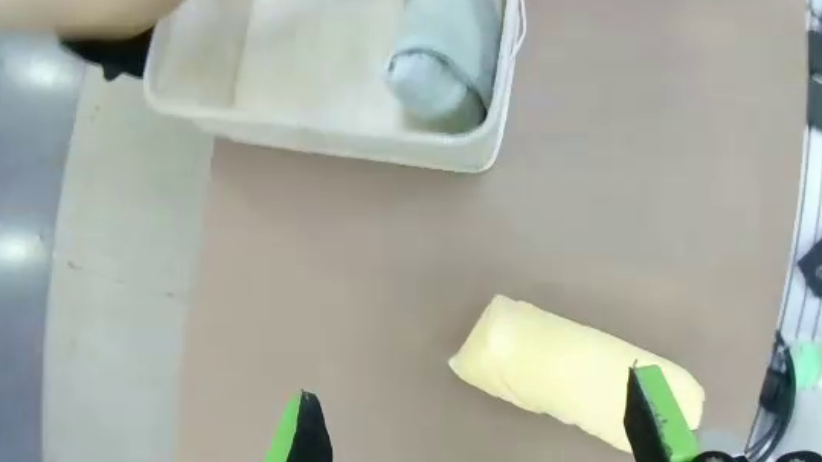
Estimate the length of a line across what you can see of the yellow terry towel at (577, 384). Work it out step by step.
Physical size: about 8.1 cm
Edge pixels: (563, 420), (600, 331)
Size in the image = sqrt((600 - 563)^2 + (420 - 331)^2) = 96 px
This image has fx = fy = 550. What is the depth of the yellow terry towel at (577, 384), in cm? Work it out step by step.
Distance = focal length * physical size / size in the image = 550 * 8.1 / 96 = 46.4 cm
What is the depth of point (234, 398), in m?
0.536
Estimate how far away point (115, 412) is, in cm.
151.4
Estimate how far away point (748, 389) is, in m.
0.469
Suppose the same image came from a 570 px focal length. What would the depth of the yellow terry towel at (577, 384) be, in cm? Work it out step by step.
Distance = focal length * physical size / size in the image = 570 * 8.1 / 96 = 48.1 cm
